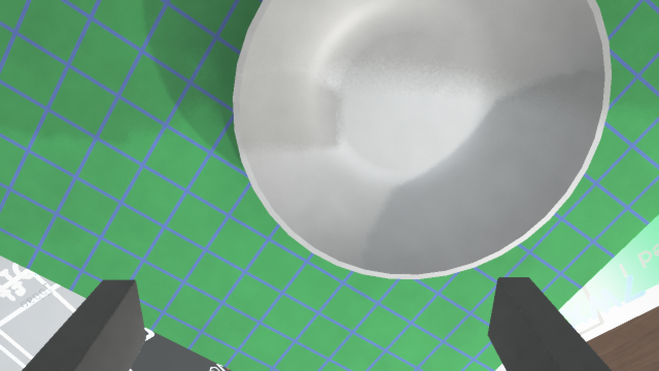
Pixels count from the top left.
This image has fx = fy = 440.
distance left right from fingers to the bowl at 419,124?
Measured sideways from the fingers, the position of the bowl at 419,124 is 5.6cm right.

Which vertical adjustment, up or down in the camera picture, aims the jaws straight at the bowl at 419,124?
In my own camera frame, to point at the bowl at 419,124 I have to go up.

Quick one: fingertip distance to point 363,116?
Measured at the fingertips, my distance to point 363,116 is 14.0cm.

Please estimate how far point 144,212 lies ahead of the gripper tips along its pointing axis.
In the gripper's forward direction, the gap from the tips to point 144,212 measures 14.0cm.

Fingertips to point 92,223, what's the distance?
Distance from the fingertips to point 92,223: 20.0cm.

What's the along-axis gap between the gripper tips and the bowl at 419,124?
The approach-axis offset between the TCP and the bowl at 419,124 is 13.6cm.

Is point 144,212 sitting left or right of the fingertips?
Horizontally, point 144,212 is offset from the gripper to the left.

